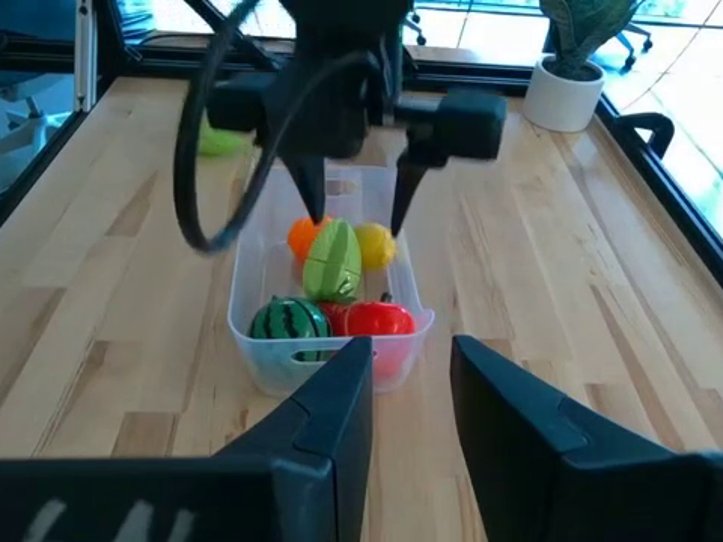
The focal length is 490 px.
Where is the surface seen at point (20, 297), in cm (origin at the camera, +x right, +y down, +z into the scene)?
(-28.3, 2.2, 40.6)

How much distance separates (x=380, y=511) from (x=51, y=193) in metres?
0.442

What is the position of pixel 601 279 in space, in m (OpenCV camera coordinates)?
(0.240, 0.008, 0.483)

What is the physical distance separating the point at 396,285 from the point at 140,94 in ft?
1.526

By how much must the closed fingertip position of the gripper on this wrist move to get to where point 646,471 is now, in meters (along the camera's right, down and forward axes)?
(0.013, -0.002, -0.067)

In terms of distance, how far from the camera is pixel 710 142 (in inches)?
90.31

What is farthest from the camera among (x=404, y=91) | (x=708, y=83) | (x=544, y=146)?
(x=708, y=83)

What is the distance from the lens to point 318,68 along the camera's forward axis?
282mm

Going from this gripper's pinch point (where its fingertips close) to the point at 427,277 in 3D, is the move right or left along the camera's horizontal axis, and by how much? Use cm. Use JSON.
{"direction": "right", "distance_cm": 5.0}

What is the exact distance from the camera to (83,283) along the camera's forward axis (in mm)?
420

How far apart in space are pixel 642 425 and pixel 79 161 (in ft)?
1.980

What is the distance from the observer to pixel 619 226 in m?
0.545

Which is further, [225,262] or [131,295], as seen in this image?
[225,262]

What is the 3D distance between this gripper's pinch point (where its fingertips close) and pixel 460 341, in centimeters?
1.1

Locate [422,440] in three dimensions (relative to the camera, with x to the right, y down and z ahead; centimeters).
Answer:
(4.4, 12.3, 35.2)

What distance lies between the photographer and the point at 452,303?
1.461ft

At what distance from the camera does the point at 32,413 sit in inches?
13.40

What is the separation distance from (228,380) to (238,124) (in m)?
0.189

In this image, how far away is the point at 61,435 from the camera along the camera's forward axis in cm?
33.2

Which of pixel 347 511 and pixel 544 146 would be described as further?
pixel 544 146

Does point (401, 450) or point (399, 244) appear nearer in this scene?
point (401, 450)

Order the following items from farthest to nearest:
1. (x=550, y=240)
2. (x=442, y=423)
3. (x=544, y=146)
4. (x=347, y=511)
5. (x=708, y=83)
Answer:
1. (x=708, y=83)
2. (x=544, y=146)
3. (x=550, y=240)
4. (x=442, y=423)
5. (x=347, y=511)

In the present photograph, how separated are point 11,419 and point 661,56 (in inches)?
152.48

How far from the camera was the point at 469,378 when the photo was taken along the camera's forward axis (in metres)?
0.089

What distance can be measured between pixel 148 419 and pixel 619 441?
1.144 ft

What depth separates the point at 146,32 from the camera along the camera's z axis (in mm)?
803

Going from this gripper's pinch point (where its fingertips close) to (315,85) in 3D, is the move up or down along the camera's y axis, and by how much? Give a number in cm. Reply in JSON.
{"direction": "up", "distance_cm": 12.6}
